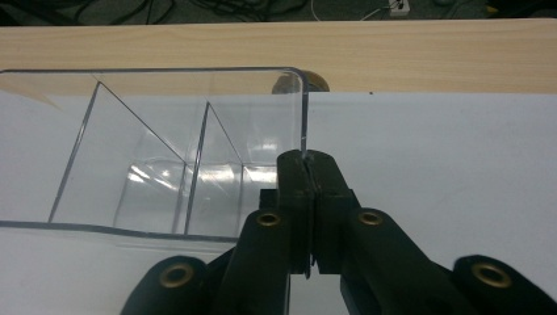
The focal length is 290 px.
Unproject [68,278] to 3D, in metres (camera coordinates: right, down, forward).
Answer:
(-0.131, 0.077, 0.178)

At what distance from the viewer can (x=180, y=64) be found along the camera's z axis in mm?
263

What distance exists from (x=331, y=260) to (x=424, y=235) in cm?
12.1

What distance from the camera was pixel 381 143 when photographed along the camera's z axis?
0.196 metres

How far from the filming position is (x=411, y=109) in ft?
0.669

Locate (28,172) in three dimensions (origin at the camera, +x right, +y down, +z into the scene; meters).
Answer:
(-0.185, 0.012, 0.210)

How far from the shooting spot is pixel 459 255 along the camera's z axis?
0.166 metres

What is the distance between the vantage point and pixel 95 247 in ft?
0.605

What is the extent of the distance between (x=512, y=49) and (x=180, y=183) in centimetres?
29.4

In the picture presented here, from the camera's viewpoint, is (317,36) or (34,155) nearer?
(34,155)

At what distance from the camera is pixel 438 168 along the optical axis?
187 mm

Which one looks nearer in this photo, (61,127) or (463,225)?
(463,225)

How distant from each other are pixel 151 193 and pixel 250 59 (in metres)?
0.144

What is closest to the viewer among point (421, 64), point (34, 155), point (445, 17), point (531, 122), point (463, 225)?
point (463, 225)

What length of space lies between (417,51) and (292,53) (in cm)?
11.0

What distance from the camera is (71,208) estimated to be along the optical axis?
197 millimetres

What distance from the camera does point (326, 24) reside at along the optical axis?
0.887ft
